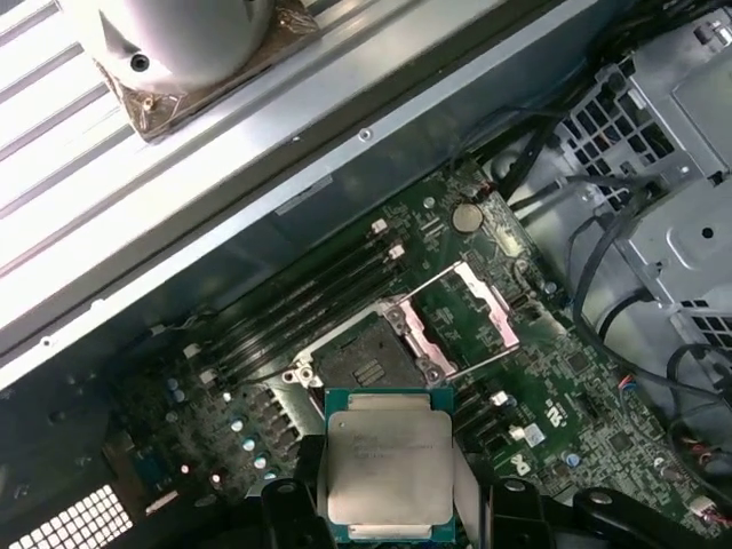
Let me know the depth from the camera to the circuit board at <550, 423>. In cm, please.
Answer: 30.1 centimeters
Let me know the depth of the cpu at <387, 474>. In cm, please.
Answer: 15.3 centimeters
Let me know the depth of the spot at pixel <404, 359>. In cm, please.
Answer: 30.2 centimeters
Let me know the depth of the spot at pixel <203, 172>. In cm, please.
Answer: 34.4 centimeters
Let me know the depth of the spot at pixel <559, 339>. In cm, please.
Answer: 30.6 centimeters
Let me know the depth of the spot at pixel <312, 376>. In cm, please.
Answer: 30.3 centimeters
